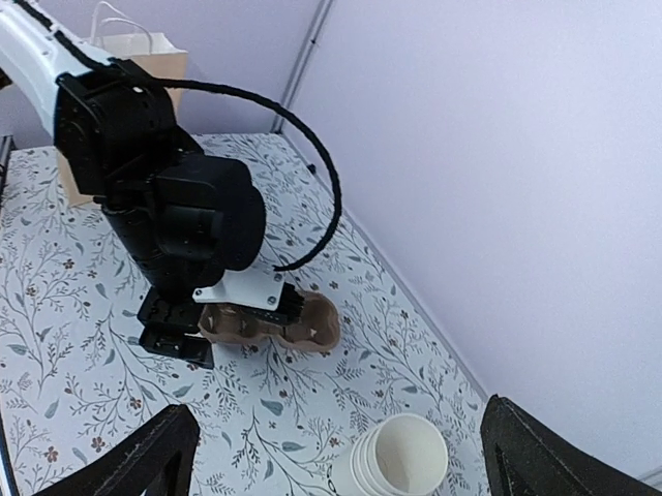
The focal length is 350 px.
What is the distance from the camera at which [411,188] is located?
2.219ft

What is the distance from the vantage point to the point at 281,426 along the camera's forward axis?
41.8cm

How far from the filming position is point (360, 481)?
296 mm

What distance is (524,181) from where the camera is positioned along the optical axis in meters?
0.498

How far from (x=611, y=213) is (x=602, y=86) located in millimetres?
186

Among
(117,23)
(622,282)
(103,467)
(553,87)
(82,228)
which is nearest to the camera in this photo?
(103,467)

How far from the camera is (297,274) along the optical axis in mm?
617

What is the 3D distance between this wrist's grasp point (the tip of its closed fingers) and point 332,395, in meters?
0.418

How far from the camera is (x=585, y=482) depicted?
4.7 centimetres

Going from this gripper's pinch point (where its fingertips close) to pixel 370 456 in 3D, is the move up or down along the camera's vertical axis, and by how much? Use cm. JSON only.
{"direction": "down", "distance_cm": 14.1}

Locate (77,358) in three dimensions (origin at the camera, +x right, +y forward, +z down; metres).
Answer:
(-0.333, 0.359, 0.146)

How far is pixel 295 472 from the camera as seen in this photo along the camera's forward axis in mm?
378

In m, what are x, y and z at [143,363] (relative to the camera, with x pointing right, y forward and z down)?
(-0.249, 0.400, 0.154)

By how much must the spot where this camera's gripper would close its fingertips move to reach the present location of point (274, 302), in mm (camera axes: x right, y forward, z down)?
(-51, 202, -4)

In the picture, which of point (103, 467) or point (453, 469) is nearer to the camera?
point (103, 467)

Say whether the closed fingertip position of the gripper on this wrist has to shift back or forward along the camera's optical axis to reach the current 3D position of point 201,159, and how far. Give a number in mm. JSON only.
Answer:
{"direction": "forward", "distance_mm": 129}

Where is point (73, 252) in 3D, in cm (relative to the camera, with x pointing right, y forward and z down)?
(-41.1, 45.6, 1.1)

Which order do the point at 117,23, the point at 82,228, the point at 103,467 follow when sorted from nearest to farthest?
the point at 103,467, the point at 82,228, the point at 117,23

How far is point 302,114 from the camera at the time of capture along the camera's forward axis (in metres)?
0.908

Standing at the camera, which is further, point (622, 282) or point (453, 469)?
point (453, 469)

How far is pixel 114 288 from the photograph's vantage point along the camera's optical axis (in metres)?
0.451

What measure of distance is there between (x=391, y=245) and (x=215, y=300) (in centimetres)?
50.1

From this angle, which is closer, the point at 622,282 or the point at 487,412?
the point at 487,412

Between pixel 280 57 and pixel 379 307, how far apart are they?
2.214ft

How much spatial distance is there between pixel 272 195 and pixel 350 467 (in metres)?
0.566

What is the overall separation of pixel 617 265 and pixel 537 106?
0.269 metres

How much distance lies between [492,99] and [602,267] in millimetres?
321
